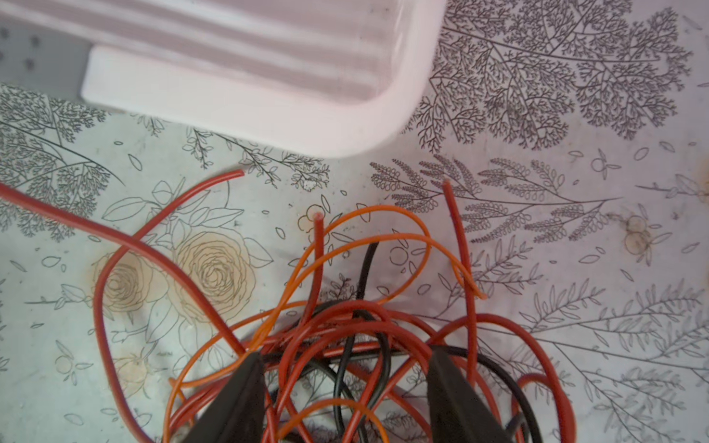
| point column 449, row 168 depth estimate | 145 mm |
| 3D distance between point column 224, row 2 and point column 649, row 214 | 210 mm |
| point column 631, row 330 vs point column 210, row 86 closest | point column 210, row 86 |
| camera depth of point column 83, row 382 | 150 mm |
